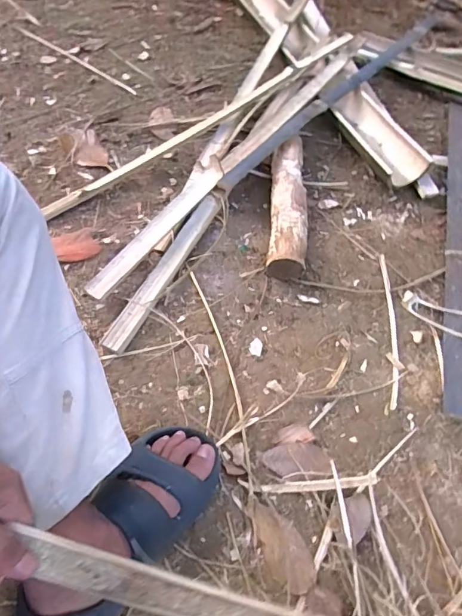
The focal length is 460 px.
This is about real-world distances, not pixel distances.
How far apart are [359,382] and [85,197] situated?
544 mm

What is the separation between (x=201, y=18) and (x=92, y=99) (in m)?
0.44

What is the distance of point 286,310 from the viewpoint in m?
0.73

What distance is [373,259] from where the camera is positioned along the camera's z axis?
784 mm

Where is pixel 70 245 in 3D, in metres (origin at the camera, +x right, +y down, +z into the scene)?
(-0.257, -0.100, 0.736)

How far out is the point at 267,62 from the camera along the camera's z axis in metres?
1.00

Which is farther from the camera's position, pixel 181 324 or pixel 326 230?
pixel 326 230

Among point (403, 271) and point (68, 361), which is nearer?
point (68, 361)

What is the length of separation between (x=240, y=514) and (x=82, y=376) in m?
0.27

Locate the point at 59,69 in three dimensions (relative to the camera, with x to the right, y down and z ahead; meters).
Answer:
(-0.380, -0.530, 1.019)

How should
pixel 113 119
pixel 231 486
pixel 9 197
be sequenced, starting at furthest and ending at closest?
pixel 113 119
pixel 231 486
pixel 9 197

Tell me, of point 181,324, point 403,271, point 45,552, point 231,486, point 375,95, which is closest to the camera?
point 45,552

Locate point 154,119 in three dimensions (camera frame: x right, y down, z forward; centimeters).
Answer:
(-15.5, -38.3, 93.1)

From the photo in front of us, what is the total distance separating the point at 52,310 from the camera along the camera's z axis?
436 millimetres

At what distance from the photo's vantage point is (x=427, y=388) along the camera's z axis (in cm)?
66.6

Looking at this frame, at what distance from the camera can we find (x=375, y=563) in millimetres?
540

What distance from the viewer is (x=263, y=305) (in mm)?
728

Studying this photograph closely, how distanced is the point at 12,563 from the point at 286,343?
0.47 m

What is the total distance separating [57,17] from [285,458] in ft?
3.89

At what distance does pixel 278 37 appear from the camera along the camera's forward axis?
3.363ft

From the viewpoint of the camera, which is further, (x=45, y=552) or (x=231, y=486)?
(x=231, y=486)

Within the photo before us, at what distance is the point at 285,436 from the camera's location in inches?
24.00

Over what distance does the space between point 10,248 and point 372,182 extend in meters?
0.71
